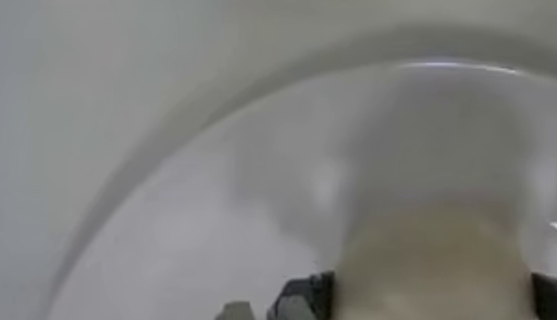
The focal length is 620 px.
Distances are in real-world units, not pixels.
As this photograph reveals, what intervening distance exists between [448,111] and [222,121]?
89mm

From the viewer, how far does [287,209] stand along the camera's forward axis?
0.250 metres

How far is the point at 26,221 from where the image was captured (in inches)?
10.75

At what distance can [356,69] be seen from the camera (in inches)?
9.57

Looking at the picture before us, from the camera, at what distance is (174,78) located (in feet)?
0.895

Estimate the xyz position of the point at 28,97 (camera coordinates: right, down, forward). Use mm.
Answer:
(-101, -26, 280)

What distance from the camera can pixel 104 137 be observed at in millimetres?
274

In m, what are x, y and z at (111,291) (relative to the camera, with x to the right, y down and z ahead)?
(-0.061, 0.049, 0.248)

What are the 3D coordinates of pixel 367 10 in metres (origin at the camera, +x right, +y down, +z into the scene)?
(0.039, -0.065, 0.265)

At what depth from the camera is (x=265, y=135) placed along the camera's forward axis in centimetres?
24.7

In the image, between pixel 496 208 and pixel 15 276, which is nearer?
pixel 496 208

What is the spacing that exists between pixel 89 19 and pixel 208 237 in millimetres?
109

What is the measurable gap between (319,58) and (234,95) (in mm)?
39

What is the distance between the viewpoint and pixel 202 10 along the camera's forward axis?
0.902 ft

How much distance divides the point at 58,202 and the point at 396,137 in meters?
0.140

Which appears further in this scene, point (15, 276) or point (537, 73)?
point (15, 276)

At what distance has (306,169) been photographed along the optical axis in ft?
0.815

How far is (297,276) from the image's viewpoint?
9.82 inches

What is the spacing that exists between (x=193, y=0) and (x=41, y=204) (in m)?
0.104

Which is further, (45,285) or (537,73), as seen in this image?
(45,285)

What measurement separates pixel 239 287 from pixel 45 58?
0.127m
